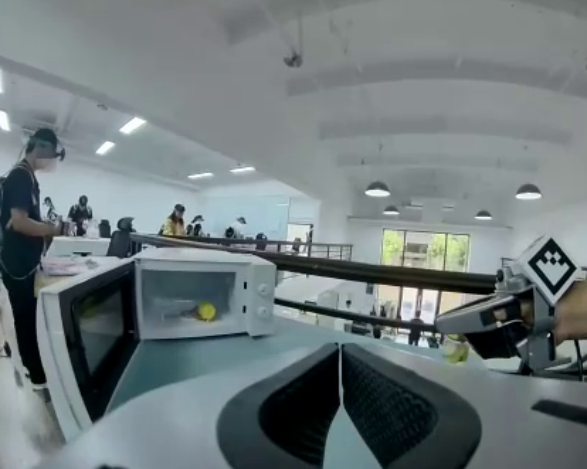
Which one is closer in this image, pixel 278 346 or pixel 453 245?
pixel 278 346

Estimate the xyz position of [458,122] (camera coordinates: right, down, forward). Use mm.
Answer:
(2971, -2166, 3010)

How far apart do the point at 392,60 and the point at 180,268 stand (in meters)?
3.530

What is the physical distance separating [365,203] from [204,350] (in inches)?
234.72

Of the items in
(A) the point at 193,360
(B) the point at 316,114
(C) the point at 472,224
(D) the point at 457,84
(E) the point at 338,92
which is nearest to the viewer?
(A) the point at 193,360

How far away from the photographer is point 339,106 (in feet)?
11.634

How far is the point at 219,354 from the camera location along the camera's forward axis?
560mm

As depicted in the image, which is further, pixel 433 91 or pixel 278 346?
pixel 433 91

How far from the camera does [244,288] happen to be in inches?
27.01

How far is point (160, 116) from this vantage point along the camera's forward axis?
6.304 feet

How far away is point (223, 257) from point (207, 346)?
0.287 meters

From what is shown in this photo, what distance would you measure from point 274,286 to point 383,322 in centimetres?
47.0

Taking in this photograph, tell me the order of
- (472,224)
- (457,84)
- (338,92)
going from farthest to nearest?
1. (472,224)
2. (338,92)
3. (457,84)

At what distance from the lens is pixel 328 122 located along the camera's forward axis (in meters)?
4.063

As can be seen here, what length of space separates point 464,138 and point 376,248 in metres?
3.609

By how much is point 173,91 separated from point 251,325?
244.2cm

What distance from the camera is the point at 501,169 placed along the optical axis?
352.8 cm

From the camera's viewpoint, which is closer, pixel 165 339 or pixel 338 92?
pixel 165 339

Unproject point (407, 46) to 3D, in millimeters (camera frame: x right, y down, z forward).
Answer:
(1370, -2541, 2048)

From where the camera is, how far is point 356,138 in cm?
433.1

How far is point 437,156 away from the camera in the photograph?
4.086m

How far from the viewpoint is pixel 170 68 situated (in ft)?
5.941

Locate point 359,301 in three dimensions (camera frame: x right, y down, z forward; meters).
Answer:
(1.977, 2.061, 6.171)
